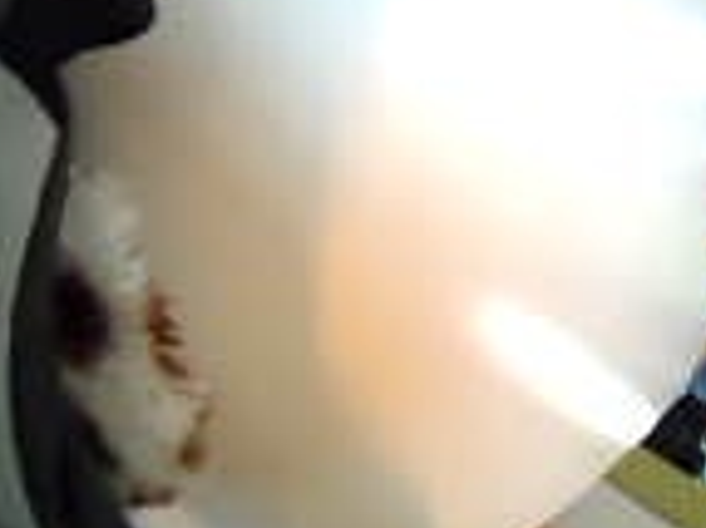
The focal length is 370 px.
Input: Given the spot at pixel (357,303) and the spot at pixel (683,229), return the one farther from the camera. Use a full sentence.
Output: For the spot at pixel (357,303) versus the spot at pixel (683,229), the deeper object is the spot at pixel (683,229).
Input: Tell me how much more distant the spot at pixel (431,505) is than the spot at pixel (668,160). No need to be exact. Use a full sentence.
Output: The distance from the camera to the spot at pixel (431,505) minus the distance to the spot at pixel (668,160) comes out to 60 millimetres.
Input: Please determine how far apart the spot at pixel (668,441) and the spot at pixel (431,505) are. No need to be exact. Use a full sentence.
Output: Between the spot at pixel (668,441) and the spot at pixel (431,505), the distance is 2866 millimetres.
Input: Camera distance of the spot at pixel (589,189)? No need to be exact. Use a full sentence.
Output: The spot at pixel (589,189) is at a depth of 120 millimetres.
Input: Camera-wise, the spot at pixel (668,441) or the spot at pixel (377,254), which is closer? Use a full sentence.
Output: Comparing the spot at pixel (668,441) with the spot at pixel (377,254), the nearer to the camera is the spot at pixel (377,254).
